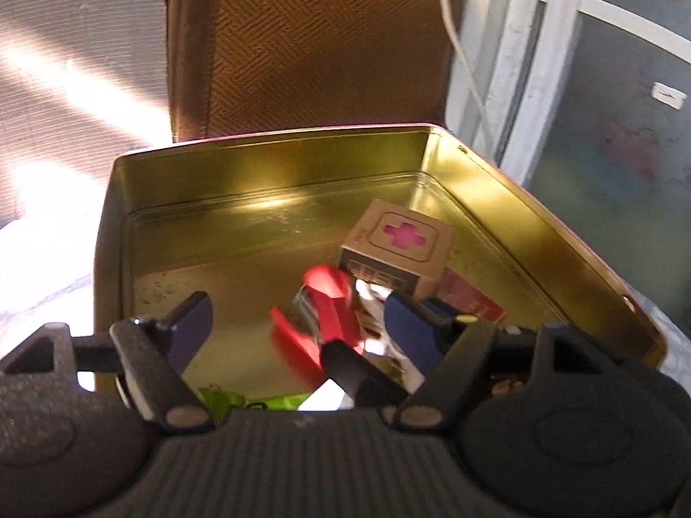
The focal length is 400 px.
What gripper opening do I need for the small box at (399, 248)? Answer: 6.4 cm
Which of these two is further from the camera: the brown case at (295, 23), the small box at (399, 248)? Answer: The brown case
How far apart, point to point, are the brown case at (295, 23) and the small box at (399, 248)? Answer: 21.3 cm
